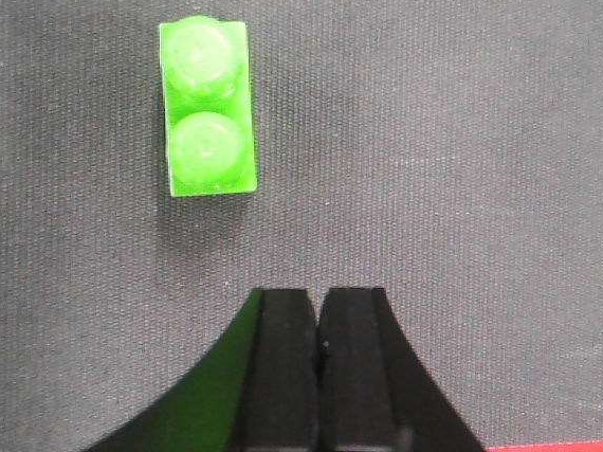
The real width of the green block located at (204, 49) is roughly 3.2 centimeters.
Looking through the camera, the green block located at (204, 49) is about 18.1 centimeters away.
